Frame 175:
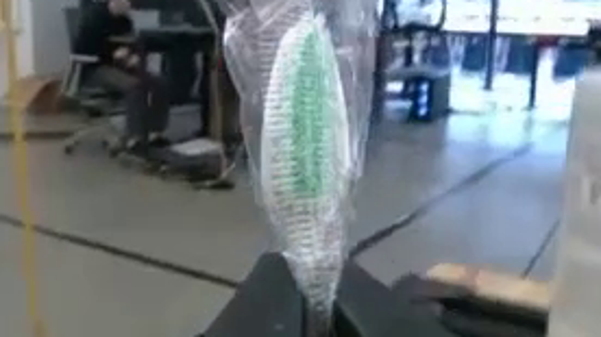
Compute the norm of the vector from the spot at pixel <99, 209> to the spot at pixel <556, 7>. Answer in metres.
approx 3.6m
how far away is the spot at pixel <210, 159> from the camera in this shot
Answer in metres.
4.2m or so.
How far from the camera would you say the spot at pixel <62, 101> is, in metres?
The depth is 5.2m.
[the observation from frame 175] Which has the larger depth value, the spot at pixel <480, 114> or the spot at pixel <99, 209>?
Farther: the spot at pixel <480, 114>
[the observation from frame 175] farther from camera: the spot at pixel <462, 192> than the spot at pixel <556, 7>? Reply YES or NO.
NO
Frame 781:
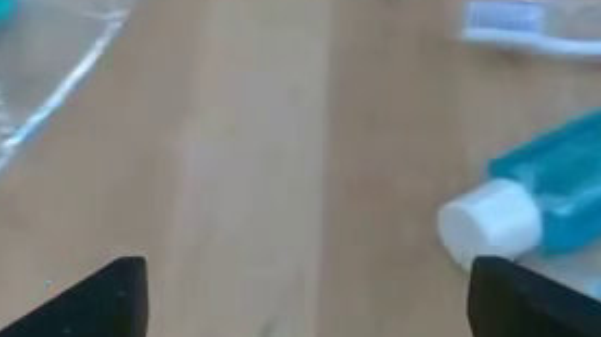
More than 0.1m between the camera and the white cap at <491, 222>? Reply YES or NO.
YES
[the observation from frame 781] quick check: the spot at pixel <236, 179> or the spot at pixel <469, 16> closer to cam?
Closer: the spot at pixel <236, 179>
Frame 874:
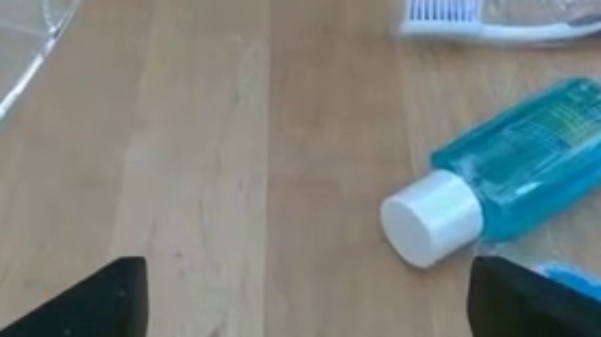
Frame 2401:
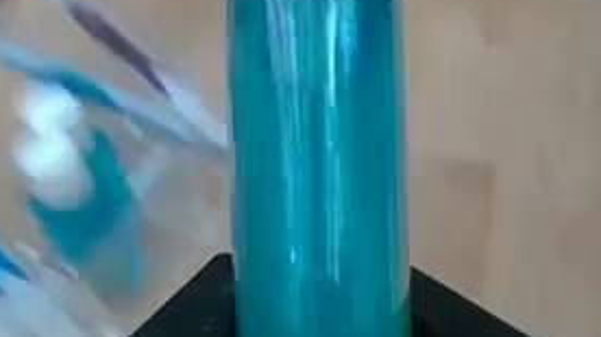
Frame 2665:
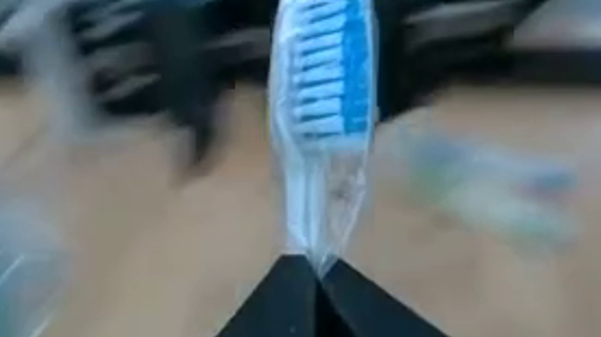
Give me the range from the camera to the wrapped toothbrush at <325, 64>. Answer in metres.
About 0.1m.
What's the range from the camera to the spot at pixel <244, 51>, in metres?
0.3m or so.
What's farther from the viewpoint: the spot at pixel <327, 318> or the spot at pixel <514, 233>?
The spot at pixel <514, 233> lies farther out.
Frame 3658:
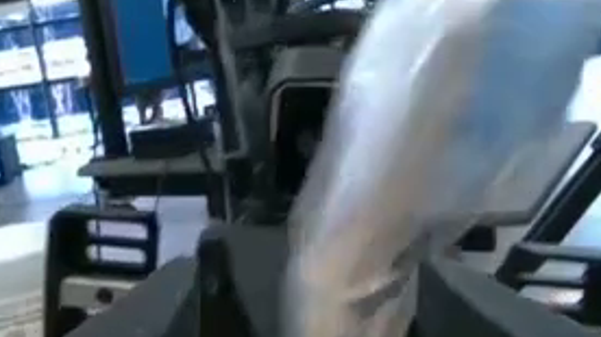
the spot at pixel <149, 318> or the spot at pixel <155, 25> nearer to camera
The spot at pixel <149, 318> is closer to the camera.
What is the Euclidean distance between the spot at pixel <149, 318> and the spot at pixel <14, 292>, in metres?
That's roughly 0.4m.
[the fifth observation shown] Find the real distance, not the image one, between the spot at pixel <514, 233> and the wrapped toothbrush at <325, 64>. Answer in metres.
0.4m
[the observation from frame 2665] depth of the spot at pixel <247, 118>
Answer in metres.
About 0.6m from the camera.
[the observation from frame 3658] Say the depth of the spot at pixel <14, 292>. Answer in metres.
That's 0.5m.
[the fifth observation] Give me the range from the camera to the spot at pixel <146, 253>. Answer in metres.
About 0.5m.
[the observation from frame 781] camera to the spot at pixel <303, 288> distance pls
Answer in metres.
Maybe 0.2m.
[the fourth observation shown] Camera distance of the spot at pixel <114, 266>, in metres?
It's 0.3m away.
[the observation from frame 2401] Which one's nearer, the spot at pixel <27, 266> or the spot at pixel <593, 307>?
That's the spot at pixel <27, 266>.
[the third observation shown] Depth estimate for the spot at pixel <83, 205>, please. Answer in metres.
0.2m.
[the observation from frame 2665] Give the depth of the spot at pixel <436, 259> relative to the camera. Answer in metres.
The spot at pixel <436, 259> sits about 0.5m away.
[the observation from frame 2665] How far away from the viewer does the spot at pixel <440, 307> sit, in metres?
The spot at pixel <440, 307> sits about 0.4m away.
